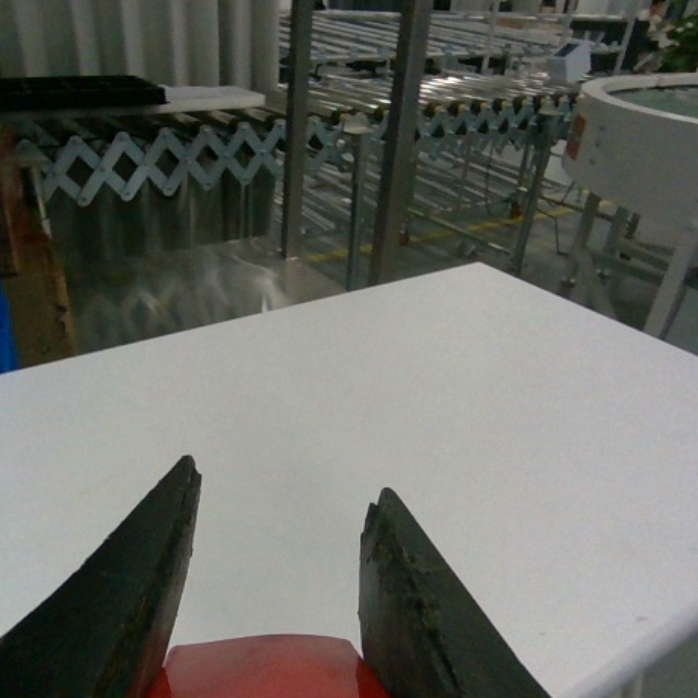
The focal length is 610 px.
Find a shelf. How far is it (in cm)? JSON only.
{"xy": [401, 137], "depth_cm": 107.9}
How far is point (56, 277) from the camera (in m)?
1.049
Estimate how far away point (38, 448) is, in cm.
49.6
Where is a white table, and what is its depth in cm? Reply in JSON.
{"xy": [371, 392], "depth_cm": 58.3}
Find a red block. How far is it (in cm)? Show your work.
Position in the image: (259, 682)
Opposite edges: (156, 680), (377, 680)
Apparent size = 377 - 156 = 221 px
Actual size ≈ 2.6 cm
Depth = focal length · actual size / apparent size = 610 · 2.6 / 221 = 7.2 cm
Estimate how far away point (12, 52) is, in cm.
185.6
